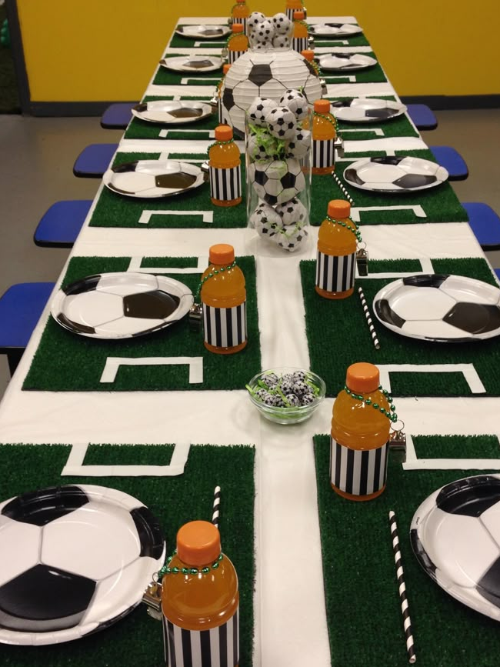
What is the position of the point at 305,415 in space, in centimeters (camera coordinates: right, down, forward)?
(9, 13, 126)

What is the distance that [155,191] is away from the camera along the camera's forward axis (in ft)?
6.93

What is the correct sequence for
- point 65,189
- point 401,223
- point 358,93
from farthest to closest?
1. point 65,189
2. point 358,93
3. point 401,223

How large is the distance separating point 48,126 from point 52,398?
404 cm

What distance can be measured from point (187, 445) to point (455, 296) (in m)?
0.67

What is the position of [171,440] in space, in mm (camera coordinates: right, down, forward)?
(-124, 169, 1244)

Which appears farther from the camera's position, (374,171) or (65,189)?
(65,189)

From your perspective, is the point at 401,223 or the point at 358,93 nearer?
the point at 401,223

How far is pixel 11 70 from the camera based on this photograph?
19.9ft

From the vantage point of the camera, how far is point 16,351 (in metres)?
1.87

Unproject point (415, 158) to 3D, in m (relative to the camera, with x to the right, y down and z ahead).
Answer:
(0.48, -0.51, 2.27)

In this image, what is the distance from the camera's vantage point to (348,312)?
5.17 ft

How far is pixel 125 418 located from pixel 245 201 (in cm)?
97

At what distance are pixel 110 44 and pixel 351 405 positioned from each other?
4.45 m

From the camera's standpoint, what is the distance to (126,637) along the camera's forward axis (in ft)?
3.00

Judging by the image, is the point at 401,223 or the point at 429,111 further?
the point at 429,111

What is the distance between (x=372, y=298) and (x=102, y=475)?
0.71 metres

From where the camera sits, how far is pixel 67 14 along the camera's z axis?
4850 mm

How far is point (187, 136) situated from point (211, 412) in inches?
57.0

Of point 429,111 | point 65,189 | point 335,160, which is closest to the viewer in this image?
point 335,160

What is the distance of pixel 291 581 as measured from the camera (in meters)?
1.01

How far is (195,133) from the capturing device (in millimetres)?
2555

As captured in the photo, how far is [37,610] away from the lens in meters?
0.92
